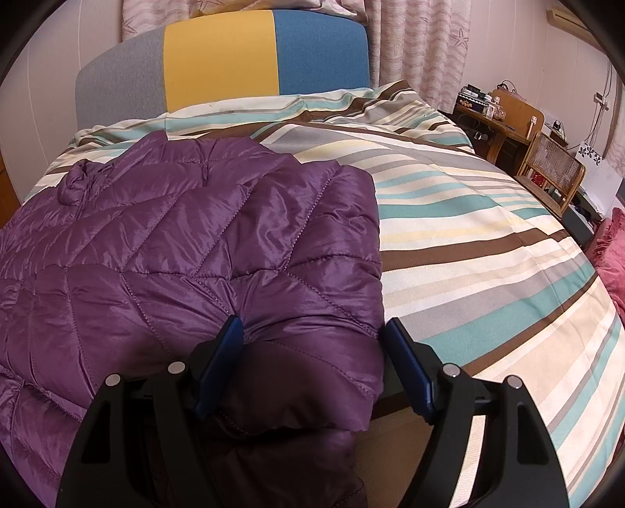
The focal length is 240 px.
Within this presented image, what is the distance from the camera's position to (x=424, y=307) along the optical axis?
0.432 ft

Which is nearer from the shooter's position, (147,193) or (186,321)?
(186,321)

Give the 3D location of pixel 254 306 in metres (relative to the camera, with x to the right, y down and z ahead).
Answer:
(-0.027, 0.021, 0.110)

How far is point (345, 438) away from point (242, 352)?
0.06 m

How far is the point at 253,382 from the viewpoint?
0.273 feet

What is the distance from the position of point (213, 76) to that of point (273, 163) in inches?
27.42

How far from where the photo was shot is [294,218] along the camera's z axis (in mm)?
134

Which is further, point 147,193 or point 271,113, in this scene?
point 271,113

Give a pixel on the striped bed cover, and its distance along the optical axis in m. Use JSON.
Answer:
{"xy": [488, 242], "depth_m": 0.178}

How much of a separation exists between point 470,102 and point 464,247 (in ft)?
4.57

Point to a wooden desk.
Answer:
(504,117)

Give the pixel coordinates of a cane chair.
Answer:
[555, 172]

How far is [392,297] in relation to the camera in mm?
136

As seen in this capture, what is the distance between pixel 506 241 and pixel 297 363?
22.6 centimetres

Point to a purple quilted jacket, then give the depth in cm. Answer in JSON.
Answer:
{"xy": [188, 250], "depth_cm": 12.4}

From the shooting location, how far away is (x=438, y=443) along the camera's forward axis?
0.04 metres

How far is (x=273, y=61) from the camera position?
1.939 feet

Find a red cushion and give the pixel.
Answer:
(611,250)

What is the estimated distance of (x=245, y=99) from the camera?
62.6 centimetres

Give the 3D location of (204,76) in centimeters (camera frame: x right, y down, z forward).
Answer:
(-34.5, -59.6, 54.0)

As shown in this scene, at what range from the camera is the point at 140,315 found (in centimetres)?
10.0

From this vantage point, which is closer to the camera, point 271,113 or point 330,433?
point 330,433
